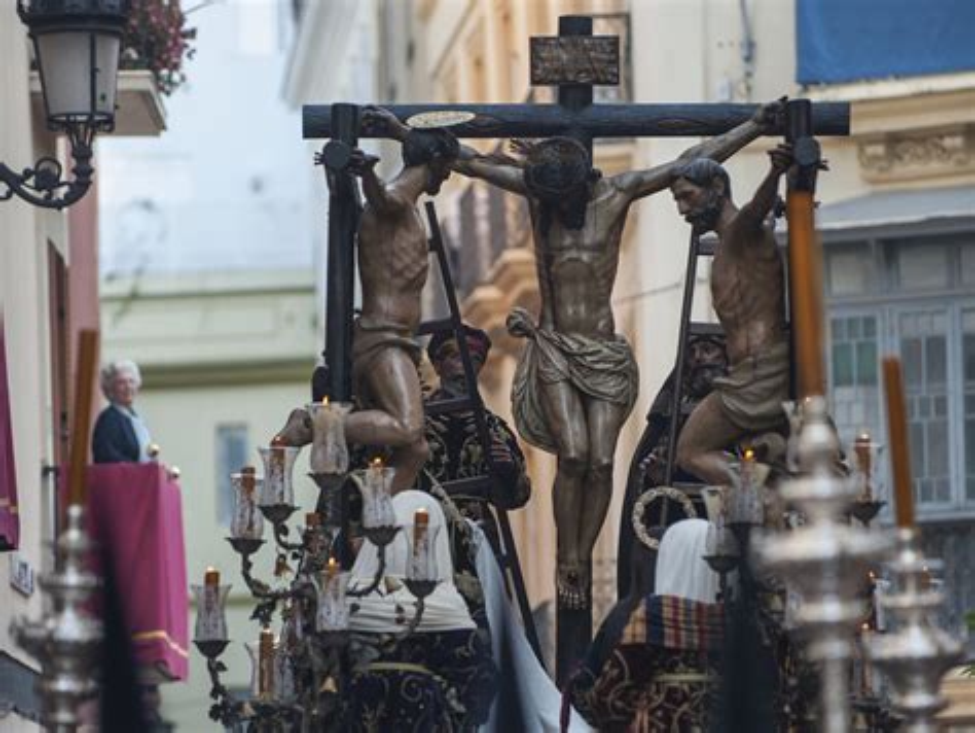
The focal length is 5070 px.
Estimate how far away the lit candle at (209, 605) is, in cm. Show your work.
Opposite edges: (212, 567), (211, 642)
True size ≈ 28.1 cm
Size in pixels = √((212 - 211)² + (642 - 567)²) = 75 px
Distance = focal length · true size / size in pixels = 5070 · 28.1 / 75 = 1899.6 cm
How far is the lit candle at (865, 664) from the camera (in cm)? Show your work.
Opposite edges: (865, 621), (867, 694)
True size ≈ 27.2 cm
Size in pixels = √((867 - 865)² + (694 - 621)²) = 73 px
Distance = focal length · true size / size in pixels = 5070 · 27.2 / 73 = 1889.1 cm
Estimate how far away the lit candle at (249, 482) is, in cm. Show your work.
Opposite edges: (247, 466), (250, 495)
True size ≈ 10.8 cm
Size in pixels = √((250 - 247)² + (495 - 466)²) = 29 px
Distance = focal length · true size / size in pixels = 5070 · 10.8 / 29 = 1888.1 cm
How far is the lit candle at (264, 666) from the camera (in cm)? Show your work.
Opposite edges: (267, 627), (264, 697)
True size ≈ 27.0 cm
Size in pixels = √((267 - 264)² + (697 - 627)²) = 70 px
Distance = focal length · true size / size in pixels = 5070 · 27.0 / 70 = 1955.6 cm
